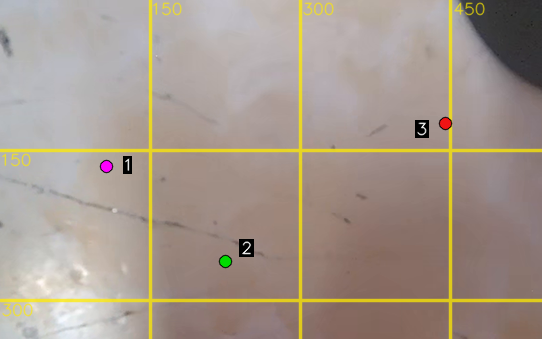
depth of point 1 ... 8.5 cm
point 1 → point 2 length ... 2.8 cm
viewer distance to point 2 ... 8.9 cm
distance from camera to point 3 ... 8.7 cm
